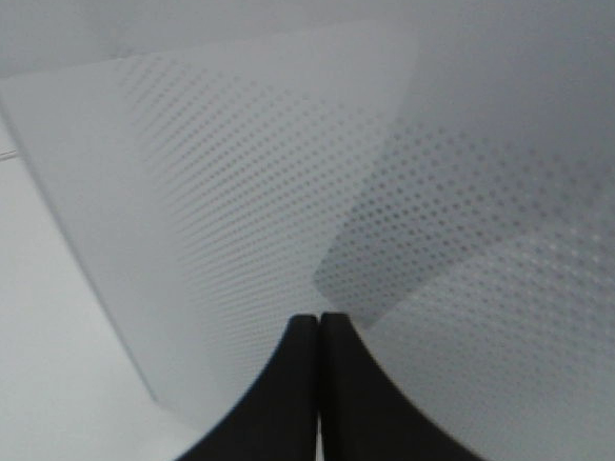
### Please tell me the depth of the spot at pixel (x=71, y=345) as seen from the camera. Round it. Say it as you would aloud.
Thirty centimetres

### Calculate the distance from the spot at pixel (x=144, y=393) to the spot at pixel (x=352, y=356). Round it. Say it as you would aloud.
Twenty-one centimetres

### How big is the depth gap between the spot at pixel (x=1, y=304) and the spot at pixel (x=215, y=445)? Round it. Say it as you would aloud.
Twenty-five centimetres

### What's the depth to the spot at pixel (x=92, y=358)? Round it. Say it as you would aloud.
Twenty-nine centimetres

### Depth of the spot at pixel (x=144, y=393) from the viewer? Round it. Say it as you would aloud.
Twenty-eight centimetres

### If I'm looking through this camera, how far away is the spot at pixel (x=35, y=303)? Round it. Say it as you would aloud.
Thirty-two centimetres

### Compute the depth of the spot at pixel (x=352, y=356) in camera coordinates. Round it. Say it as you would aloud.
Ten centimetres

